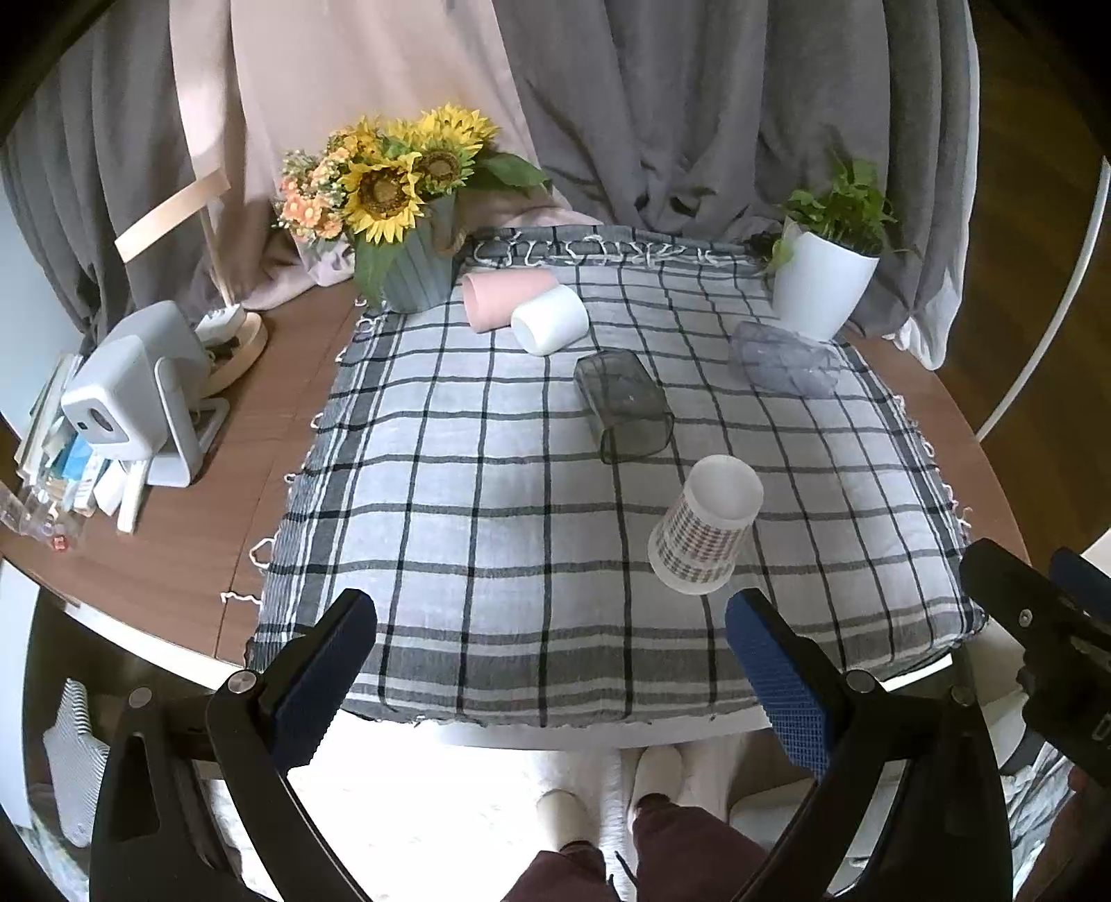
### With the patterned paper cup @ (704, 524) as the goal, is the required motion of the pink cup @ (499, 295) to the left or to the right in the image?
Right

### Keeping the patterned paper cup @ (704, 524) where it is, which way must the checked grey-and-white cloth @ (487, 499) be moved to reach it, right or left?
Right

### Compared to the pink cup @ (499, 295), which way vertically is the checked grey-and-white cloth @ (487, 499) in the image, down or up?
Down

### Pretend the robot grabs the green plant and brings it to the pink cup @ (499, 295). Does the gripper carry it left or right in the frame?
Left

